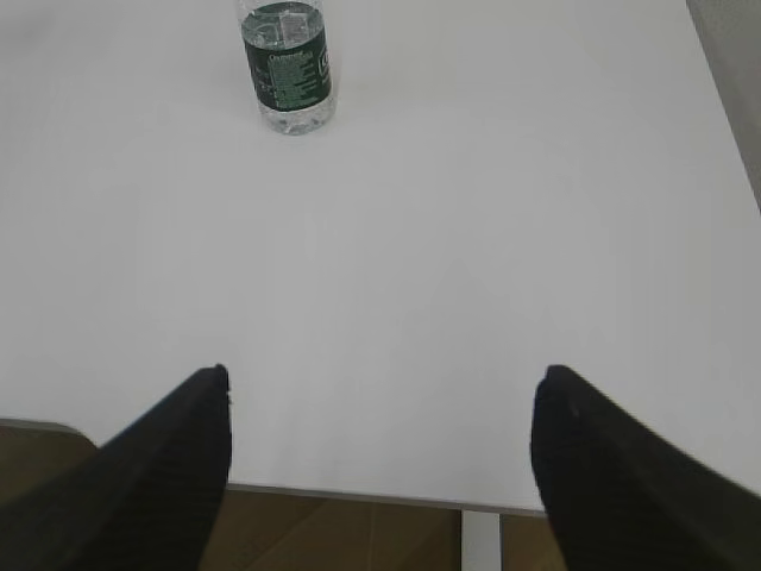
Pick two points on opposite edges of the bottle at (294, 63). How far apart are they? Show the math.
True size ≈ 5.7 cm
Endpoints: (250, 70), (328, 58)
Size in pixels = √((328 - 250)² + (70 - 58)²) = 79 px
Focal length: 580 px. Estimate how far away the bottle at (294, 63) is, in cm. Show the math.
Depth = focal length × true size / size in pixels = 580 × 5.7 / 79 = 41.8 cm
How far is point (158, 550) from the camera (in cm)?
8.6
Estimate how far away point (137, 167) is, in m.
0.445
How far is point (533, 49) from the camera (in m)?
0.524
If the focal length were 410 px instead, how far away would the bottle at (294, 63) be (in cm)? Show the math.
Depth = focal length × true size / size in pixels = 410 × 5.7 / 79 = 29.6 cm
